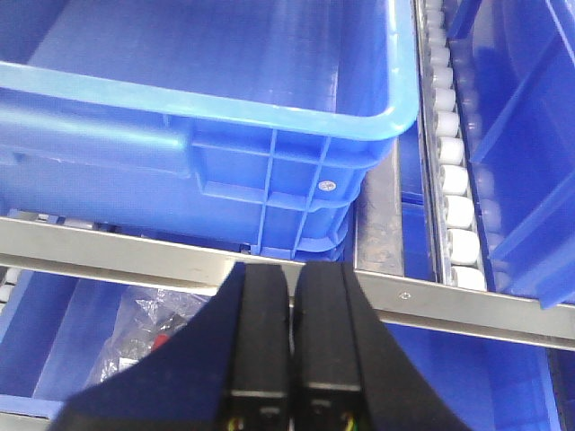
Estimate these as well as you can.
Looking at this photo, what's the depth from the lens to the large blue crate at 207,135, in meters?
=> Looks like 0.23m.
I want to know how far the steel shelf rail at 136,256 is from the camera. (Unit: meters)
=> The steel shelf rail at 136,256 sits about 0.36m away.
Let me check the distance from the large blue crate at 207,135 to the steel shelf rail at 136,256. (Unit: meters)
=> They're about 0.17m apart.
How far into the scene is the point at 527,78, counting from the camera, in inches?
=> That's 13in.
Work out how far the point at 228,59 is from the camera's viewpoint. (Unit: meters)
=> 0.45m.
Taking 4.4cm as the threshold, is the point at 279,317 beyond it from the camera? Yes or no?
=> Yes
